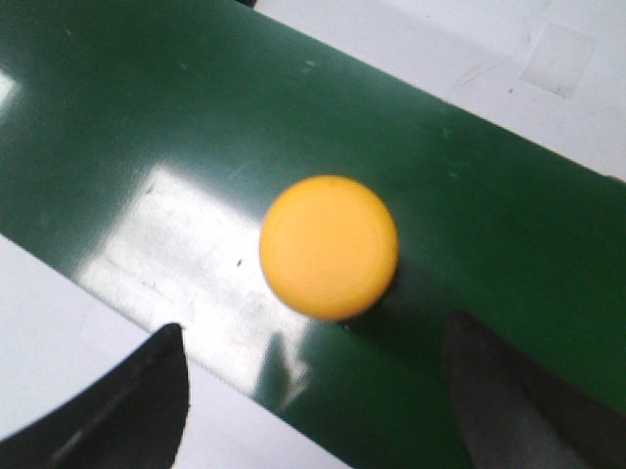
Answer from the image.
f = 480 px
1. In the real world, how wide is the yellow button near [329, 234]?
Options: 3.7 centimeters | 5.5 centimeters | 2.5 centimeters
3.7 centimeters
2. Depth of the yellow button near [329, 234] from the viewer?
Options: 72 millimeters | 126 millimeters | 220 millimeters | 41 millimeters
126 millimeters
